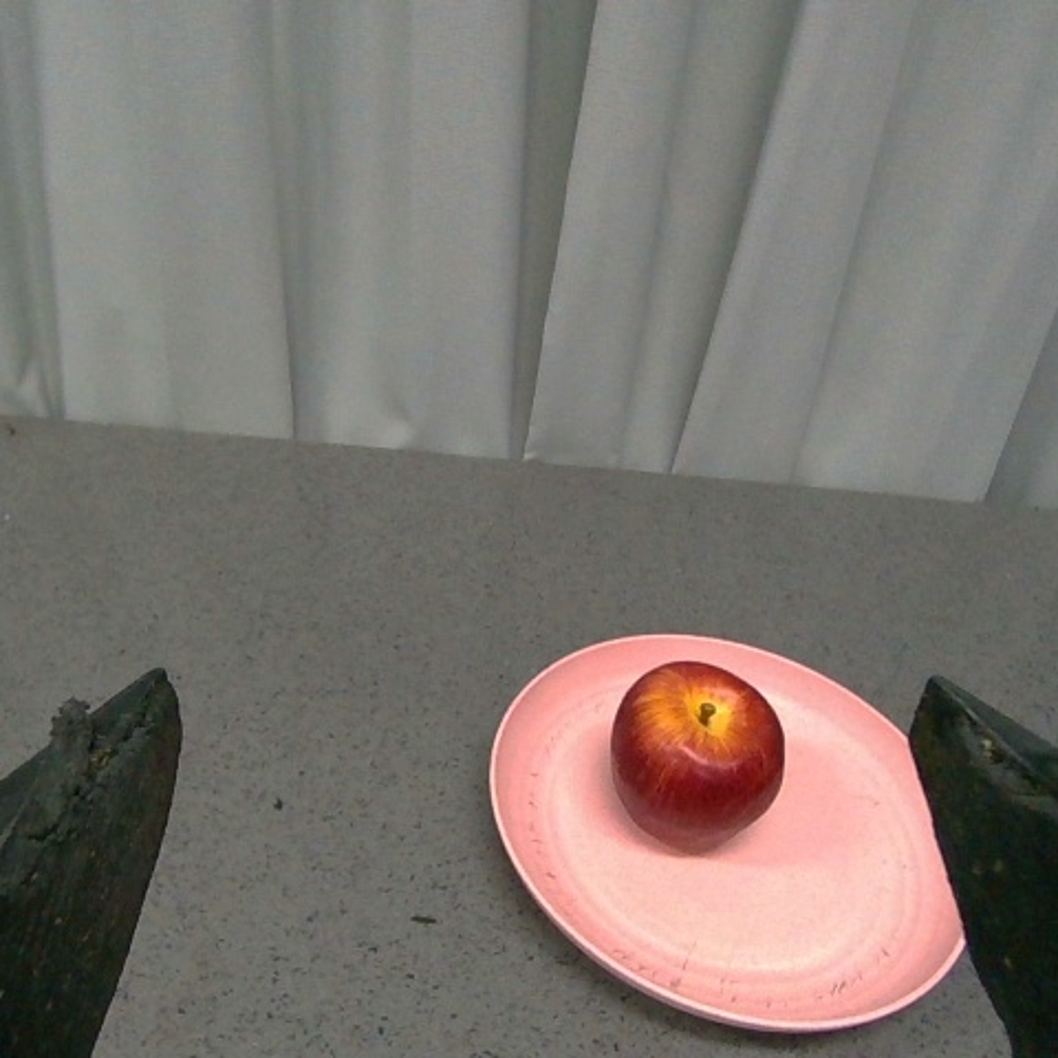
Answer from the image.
<question>If the camera pans steadily, which direction, right or left, makes the apple drop out of view soonest?</question>
<answer>left</answer>
<question>If you stood in front of the camera, facing it, which way, left or right, would you turn your head to look straight at the apple?</question>
<answer>left</answer>
<question>Would shoving the plate at <814, 924> leftward bring it closer to the middle of the picture?</question>
<answer>yes</answer>
